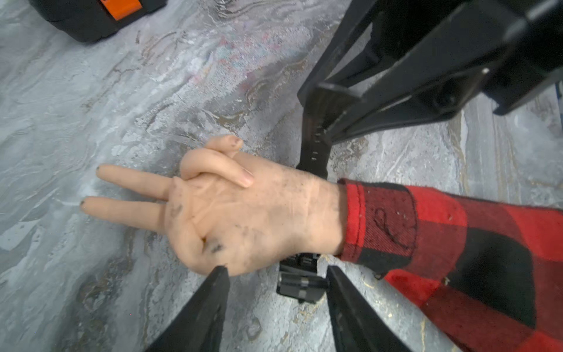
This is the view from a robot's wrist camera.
- How much farther from the viewer is the surface at column 108, row 27 than the surface at column 432, row 196? Measure in inches. Leave out the unit.
= 4.5
- How much farther from the viewer is the surface at column 368, row 151 than the surface at column 96, row 211? Measure in inches. Leave out the unit.
= 2.0
- How far away does the surface at column 475, row 312 sit from the point where this was shot? Measure in inches. Leave out the unit.
= 4.9
- Distance between the surface at column 96, row 211 and the surface at column 494, row 230 please
Measure in inches. Leave out the unit.
= 10.4
- Can you estimate how far the surface at column 475, row 312 is from the surface at column 432, row 196? Measure in inches. Leave out the unit.
= 2.9
